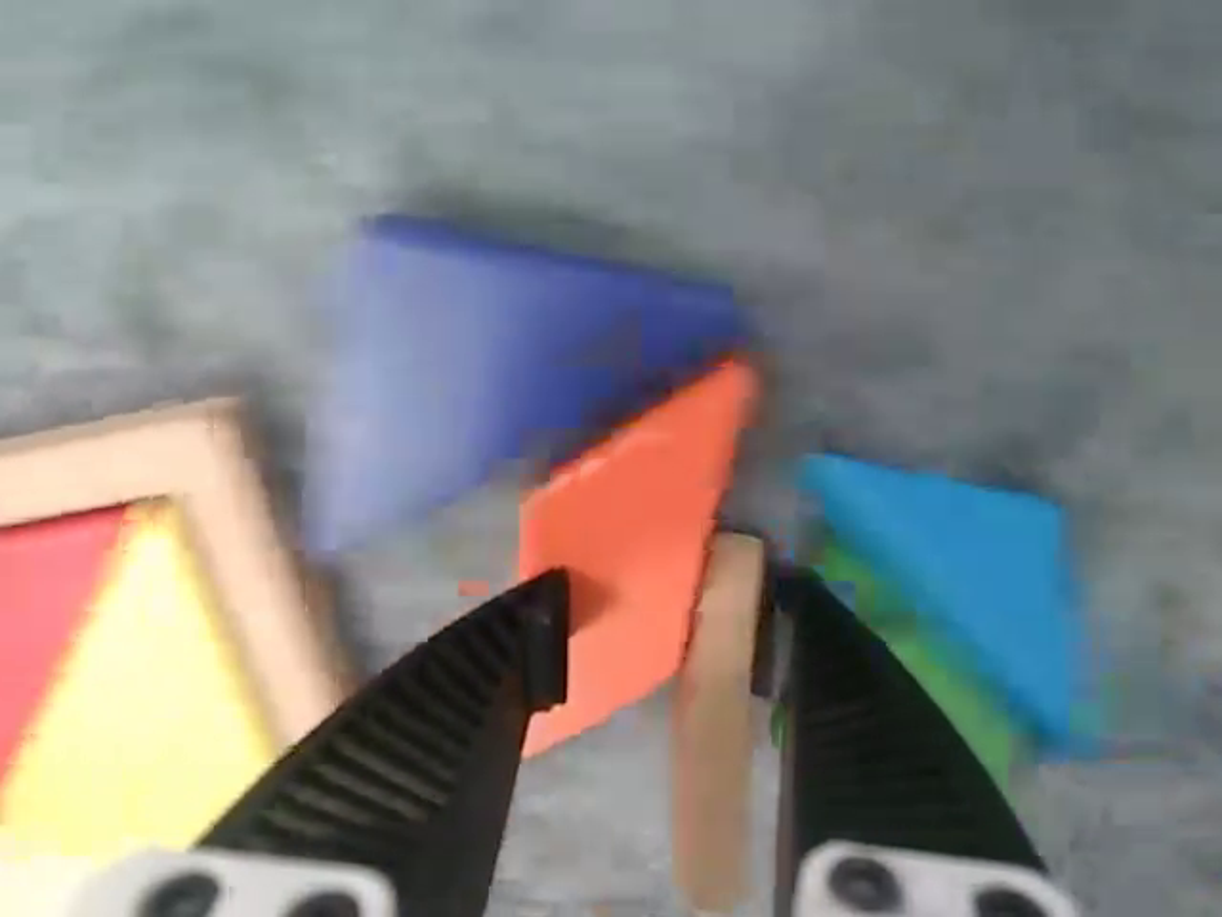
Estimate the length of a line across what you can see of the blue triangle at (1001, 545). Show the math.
Physical span ≈ 2.2 cm
Edge pixels: (929, 619), (1047, 500)
Span in pixels = √((1047 - 929)² + (619 - 500)²) = 168 px
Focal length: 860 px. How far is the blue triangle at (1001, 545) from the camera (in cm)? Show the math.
Depth = focal length × physical span / span in pixels = 860 × 2.2 / 168 = 11.3 cm
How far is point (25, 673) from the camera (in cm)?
12.1
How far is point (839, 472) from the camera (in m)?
0.111
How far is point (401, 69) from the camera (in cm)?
9.5
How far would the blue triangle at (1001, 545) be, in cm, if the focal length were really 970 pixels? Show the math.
Depth = focal length × physical span / span in pixels = 970 × 2.2 / 168 = 12.7 cm
